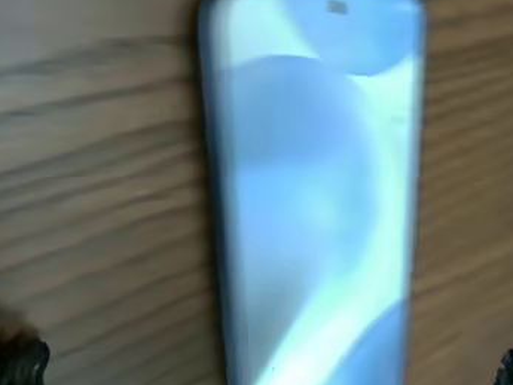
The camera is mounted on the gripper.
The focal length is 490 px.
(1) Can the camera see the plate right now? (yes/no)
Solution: No
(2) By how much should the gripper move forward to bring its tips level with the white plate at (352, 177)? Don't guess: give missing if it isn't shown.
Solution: missing
